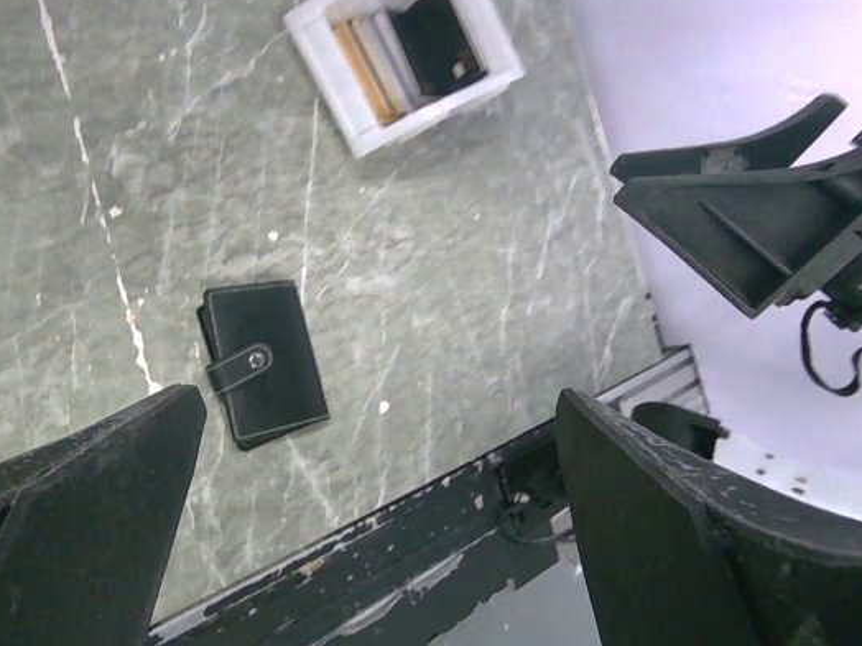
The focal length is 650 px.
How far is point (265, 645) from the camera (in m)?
0.427
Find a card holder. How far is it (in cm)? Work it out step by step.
Location: (264, 372)
Edge pixels: (241, 286), (279, 436)
Size in the image = sqrt((279 - 241)^2 + (436 - 286)^2) = 155 px
True size ≈ 10.5 cm
Depth = focal length * true size / size in the image = 650 * 10.5 / 155 = 44.0 cm
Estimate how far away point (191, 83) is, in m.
0.461
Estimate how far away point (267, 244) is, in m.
0.478
